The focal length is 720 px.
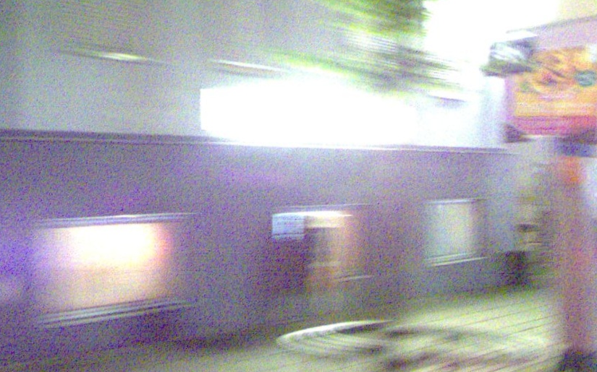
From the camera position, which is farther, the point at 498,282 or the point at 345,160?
the point at 498,282

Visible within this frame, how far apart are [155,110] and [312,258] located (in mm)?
2190

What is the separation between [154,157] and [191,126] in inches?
28.2

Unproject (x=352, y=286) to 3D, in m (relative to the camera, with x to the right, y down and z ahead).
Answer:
(0.59, 1.13, 8.71)

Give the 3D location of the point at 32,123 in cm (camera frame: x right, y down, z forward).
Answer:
(-221, -51, 570)

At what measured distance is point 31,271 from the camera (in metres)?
5.48

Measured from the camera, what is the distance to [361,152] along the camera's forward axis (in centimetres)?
884

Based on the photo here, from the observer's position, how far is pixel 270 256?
7619mm

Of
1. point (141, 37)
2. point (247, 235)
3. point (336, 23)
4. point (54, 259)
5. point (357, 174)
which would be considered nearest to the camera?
point (336, 23)

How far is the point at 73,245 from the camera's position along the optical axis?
601cm

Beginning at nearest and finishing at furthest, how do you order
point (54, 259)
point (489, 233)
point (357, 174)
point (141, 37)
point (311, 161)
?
point (54, 259) → point (141, 37) → point (311, 161) → point (357, 174) → point (489, 233)

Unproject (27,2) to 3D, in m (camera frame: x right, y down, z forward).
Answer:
(-2.24, -1.48, 5.69)

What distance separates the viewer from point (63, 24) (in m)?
5.93

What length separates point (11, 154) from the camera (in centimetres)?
538

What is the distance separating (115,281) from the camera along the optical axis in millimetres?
6523

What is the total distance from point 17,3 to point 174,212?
2.36 metres

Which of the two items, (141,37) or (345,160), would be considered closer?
(141,37)

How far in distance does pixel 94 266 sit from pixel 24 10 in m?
2.18

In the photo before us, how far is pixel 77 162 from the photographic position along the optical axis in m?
5.83

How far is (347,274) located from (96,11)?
14.0ft

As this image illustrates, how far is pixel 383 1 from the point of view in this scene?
3.91 metres

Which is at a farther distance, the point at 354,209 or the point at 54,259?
the point at 354,209

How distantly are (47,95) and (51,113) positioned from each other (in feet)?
0.49
